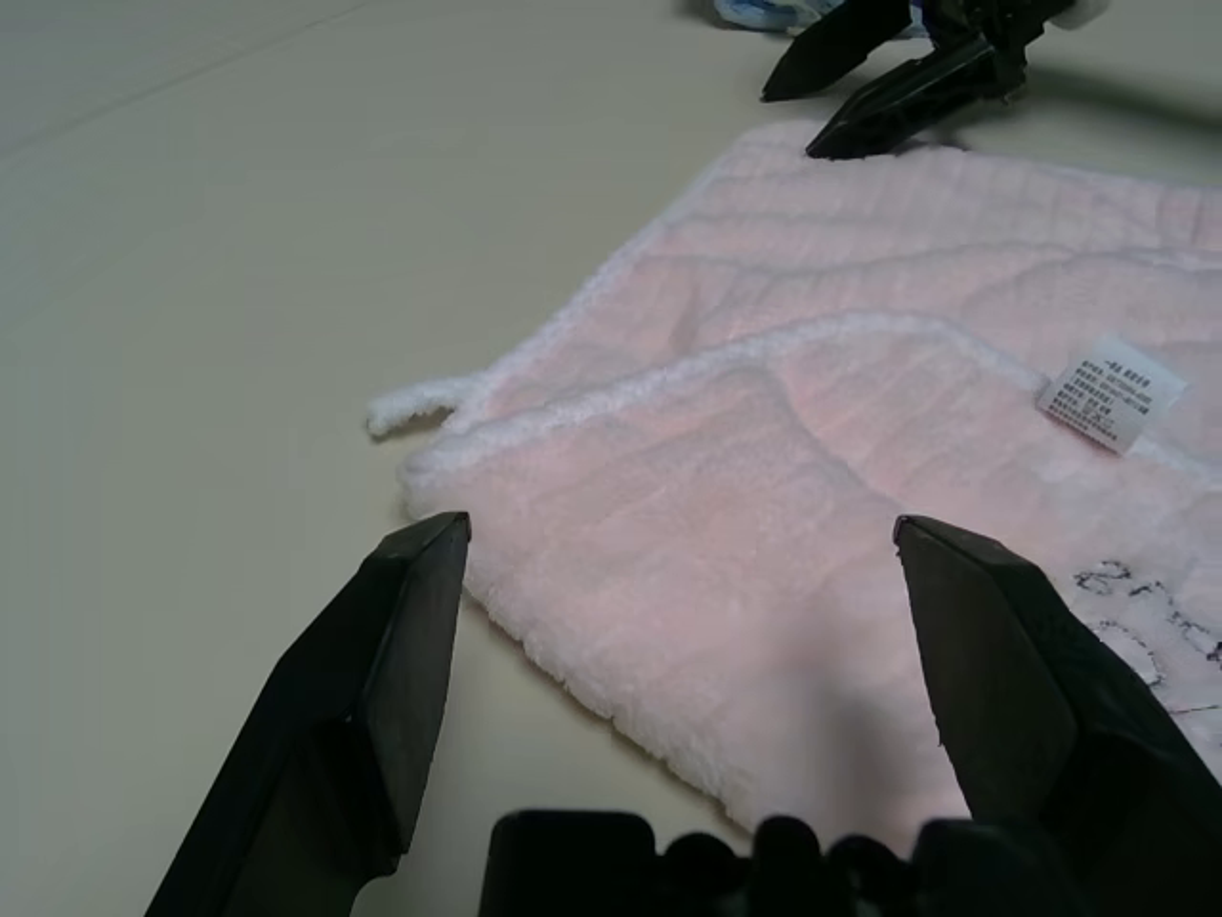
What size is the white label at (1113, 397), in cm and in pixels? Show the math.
Actual size: about 2.8 cm
Edges: (1069, 360), (1148, 426)
Size in pixels = sqrt((1148 - 1069)^2 + (426 - 360)^2) = 103 px
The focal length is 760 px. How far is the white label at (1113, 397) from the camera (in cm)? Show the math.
Depth = focal length * actual size / size in pixels = 760 * 2.8 / 103 = 20.7 cm
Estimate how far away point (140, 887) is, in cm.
15.0
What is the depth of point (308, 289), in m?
0.276
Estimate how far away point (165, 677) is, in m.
0.178
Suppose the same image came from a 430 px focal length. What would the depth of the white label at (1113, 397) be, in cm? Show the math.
Depth = focal length * actual size / size in pixels = 430 * 2.8 / 103 = 11.7 cm
